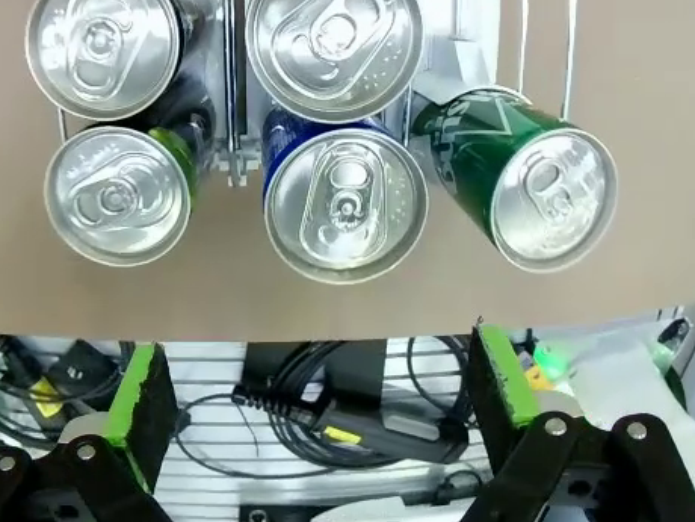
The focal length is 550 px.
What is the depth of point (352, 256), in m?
0.17
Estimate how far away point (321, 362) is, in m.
0.53
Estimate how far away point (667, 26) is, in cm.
28.4
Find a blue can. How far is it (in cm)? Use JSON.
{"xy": [346, 197], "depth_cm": 16.4}
